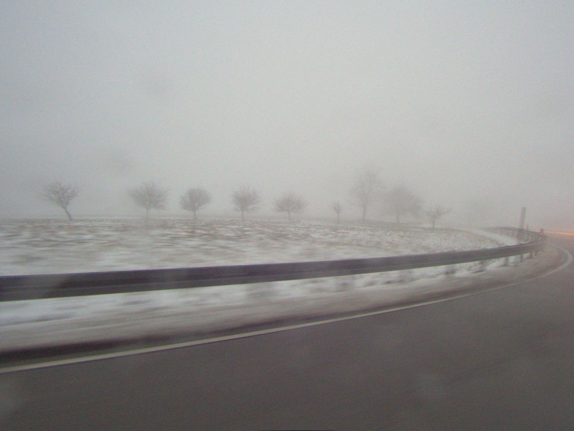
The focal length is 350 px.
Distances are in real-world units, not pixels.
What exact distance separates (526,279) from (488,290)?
231 cm

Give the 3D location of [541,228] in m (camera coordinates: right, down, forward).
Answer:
(10.90, 0.52, 14.67)

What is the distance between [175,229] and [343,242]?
10.8 metres

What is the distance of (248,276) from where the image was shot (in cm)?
594

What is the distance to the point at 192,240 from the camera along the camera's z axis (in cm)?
1759

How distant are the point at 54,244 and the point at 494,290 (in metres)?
15.0

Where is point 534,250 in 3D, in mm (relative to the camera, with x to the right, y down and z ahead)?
(11799, 1596, 16337)

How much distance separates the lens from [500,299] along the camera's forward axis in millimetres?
6929

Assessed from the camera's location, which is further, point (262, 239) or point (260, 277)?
point (262, 239)

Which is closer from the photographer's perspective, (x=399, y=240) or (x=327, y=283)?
(x=327, y=283)

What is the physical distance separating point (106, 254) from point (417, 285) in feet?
30.8

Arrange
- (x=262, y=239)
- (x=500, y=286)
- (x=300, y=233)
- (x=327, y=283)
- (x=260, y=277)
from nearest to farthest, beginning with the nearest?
(x=260, y=277), (x=500, y=286), (x=327, y=283), (x=262, y=239), (x=300, y=233)

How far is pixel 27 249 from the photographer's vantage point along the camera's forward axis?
1196 centimetres

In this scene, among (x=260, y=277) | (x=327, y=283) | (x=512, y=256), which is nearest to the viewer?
(x=260, y=277)

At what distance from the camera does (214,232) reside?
2311 cm

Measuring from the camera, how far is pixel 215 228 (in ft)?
82.4

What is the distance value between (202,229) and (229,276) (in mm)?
19470

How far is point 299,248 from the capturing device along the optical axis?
16.2m

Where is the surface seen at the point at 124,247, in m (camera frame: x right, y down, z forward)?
(-6.17, 1.18, 13.72)

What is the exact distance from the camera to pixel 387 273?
39.2 feet

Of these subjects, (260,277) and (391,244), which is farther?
(391,244)

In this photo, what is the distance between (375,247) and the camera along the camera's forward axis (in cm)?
1858

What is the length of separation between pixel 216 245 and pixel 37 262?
6817 millimetres
